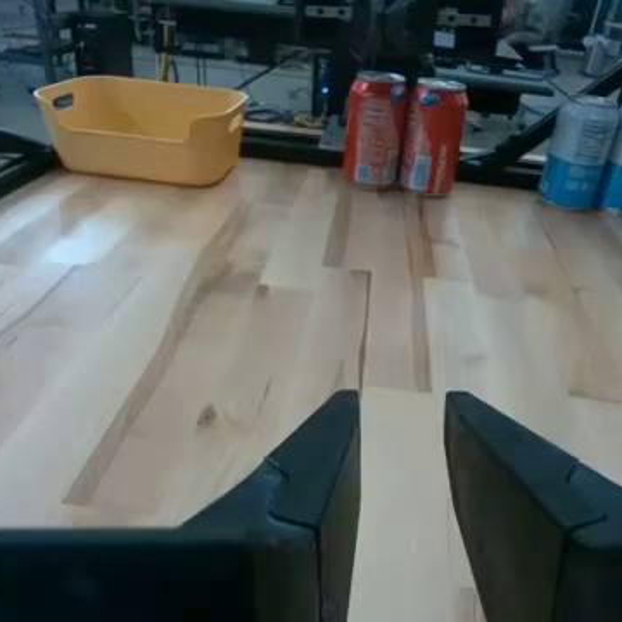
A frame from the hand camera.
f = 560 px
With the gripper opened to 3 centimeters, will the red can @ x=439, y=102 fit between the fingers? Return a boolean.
False

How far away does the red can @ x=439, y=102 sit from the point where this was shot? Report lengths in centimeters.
60.0 centimeters

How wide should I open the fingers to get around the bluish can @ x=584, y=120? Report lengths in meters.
0.062 meters

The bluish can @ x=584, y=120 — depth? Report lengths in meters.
0.616 meters

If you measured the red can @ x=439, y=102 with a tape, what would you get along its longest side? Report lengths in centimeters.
12.4 centimeters

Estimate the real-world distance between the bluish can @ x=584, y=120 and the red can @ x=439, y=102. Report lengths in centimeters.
16.5 centimeters

